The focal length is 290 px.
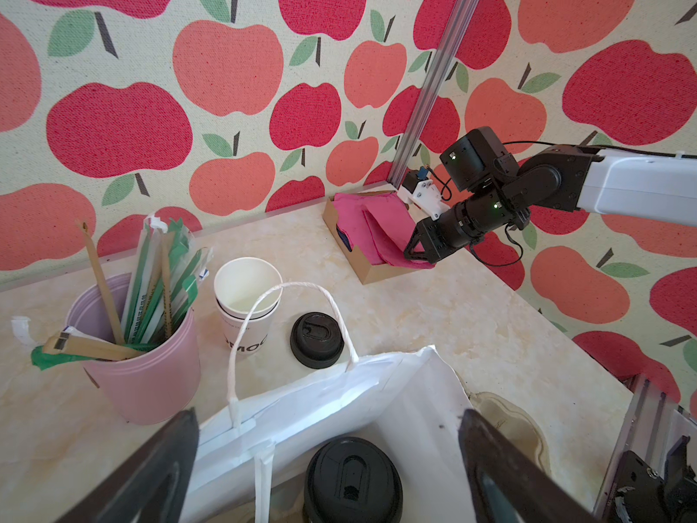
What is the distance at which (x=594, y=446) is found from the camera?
0.52 meters

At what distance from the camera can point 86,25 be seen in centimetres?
32.2

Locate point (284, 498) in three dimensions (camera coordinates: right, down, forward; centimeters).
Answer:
(-7.1, 24.2, 32.0)

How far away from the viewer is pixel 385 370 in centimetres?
22.9

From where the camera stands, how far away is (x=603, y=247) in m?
0.64

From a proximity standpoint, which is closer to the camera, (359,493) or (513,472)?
(513,472)

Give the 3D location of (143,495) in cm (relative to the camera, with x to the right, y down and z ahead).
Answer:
(-4.8, 5.1, 6.6)

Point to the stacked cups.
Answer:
(245,307)

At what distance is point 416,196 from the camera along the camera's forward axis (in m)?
0.50

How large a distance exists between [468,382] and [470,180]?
1.068ft

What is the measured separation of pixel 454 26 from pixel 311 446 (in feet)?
2.80

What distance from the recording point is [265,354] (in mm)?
454

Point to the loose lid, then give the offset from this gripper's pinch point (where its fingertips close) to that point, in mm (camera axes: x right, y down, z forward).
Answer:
[317, 339], offset (-43, 67, 373)

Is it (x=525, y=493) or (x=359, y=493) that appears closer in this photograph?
(x=525, y=493)

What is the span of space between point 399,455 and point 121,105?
544 mm

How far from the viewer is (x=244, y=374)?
0.43 m

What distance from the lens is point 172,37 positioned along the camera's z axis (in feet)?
1.26

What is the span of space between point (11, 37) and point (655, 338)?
110.0 cm

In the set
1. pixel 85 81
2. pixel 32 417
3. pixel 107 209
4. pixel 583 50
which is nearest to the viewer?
pixel 32 417

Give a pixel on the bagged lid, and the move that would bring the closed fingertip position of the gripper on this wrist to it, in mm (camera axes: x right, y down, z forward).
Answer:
[352, 475], offset (11, 131, 173)
